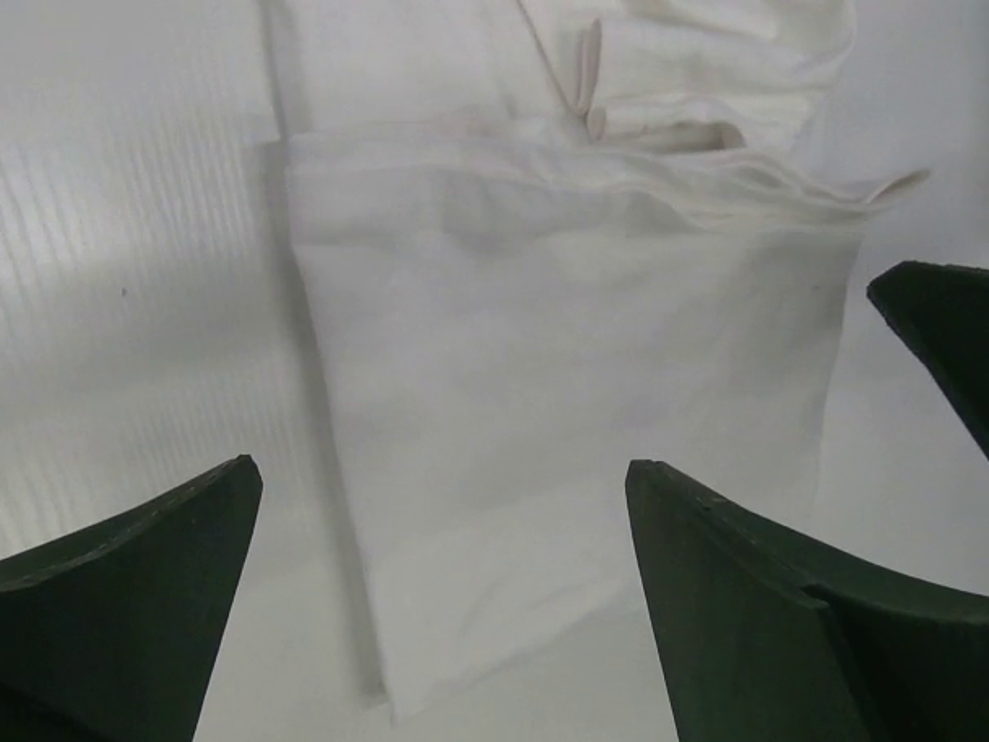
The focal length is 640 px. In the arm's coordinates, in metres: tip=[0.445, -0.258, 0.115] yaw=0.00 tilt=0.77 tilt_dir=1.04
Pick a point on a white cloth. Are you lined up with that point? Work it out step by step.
White cloth: at (543, 315)
Going straight down, the gripper lands at: (345, 399)
Gap right in the image ~ 0.080 m
Gap up in the image ~ 0.026 m
Image right, in the arm's axes = (cos(yaw), sin(yaw)) = (cos(0.00), sin(0.00)) = (1.000, 0.000)
Image up, in the arm's axes = (-sin(yaw), cos(yaw)) = (0.000, 1.000)
Move = gap right * image right + gap up * image up = 0.080 * (1.000, 0.000) + 0.026 * (0.000, 1.000) = (0.080, 0.026) m
Goal = tip + move = (0.445, -0.258) + (0.080, 0.026) = (0.525, -0.232) m
Distance to move = sqrt(0.080**2 + 0.026**2) = 0.084 m
Lined up (within 0.02 m)? 0.084 >= 0.02, so no
